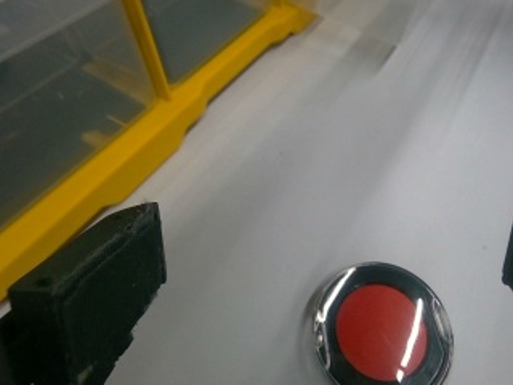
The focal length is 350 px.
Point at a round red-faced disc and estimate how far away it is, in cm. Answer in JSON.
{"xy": [382, 332], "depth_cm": 15.4}
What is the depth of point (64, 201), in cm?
16.5
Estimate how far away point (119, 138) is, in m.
0.19
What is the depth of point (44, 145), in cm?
15.4
